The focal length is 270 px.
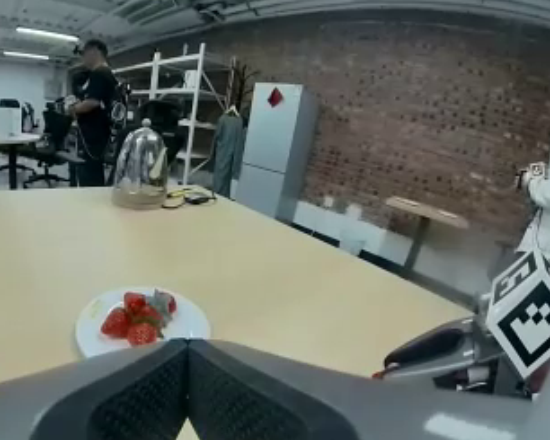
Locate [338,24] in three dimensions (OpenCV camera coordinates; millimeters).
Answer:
(818, -2081, 2678)

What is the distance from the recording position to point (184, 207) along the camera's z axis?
74.5 cm

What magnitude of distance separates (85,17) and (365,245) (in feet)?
17.879

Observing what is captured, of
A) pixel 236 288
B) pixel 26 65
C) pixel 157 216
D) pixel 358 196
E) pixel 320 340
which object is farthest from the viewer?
pixel 26 65

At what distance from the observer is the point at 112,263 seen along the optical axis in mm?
381

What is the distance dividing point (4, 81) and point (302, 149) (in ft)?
19.127

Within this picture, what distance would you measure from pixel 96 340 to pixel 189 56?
3.465 m

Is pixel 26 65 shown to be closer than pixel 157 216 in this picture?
No

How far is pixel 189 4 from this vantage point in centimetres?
285.0

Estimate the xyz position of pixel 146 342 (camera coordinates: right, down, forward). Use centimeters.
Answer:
(-12.0, 12.5, 23.4)

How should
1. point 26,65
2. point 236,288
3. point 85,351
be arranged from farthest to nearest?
point 26,65 > point 236,288 > point 85,351

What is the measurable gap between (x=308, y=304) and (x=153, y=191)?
0.469m

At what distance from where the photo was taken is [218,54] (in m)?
3.385

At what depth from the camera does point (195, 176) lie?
366.4 centimetres

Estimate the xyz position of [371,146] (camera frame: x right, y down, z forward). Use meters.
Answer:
(0.995, -0.728, 2.806)

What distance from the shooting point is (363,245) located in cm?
299.2

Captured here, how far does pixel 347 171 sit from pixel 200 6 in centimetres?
280.0

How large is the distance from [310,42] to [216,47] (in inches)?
54.32

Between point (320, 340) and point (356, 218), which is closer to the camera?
point (320, 340)

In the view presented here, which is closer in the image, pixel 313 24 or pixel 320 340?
pixel 320 340

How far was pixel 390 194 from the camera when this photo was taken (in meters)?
2.804

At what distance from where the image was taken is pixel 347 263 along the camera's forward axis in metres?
0.646

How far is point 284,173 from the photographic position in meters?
2.611
